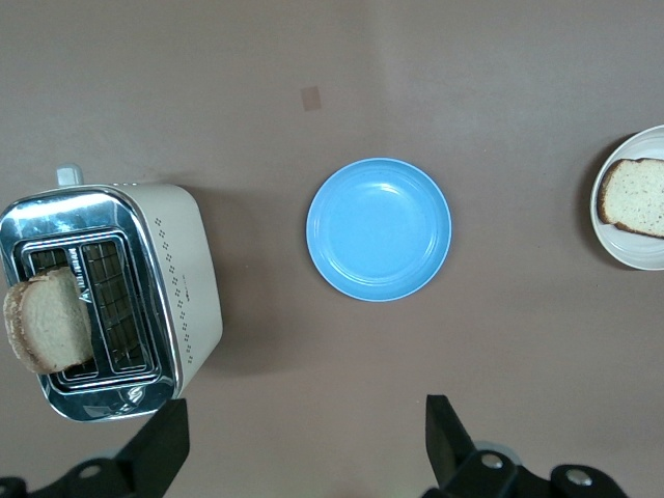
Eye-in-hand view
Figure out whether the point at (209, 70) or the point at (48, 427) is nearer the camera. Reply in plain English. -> Checking the point at (48, 427) against the point at (209, 70), the one with less depth is the point at (209, 70).
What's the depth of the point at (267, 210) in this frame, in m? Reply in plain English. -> The point at (267, 210) sits 0.571 m from the camera.
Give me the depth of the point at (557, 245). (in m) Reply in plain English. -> From the look of it, the point at (557, 245) is 0.579 m from the camera.
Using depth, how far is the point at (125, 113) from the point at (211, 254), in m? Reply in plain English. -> The vector from the point at (125, 113) to the point at (211, 254) has a length of 0.225 m.
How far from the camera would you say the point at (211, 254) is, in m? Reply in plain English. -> The z-distance from the camera to the point at (211, 254) is 0.583 m.
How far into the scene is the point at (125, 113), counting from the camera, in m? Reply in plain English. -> The distance between the lens and the point at (125, 113) is 0.548 m.
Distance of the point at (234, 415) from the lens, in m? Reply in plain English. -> The point at (234, 415) is at a depth of 0.629 m.
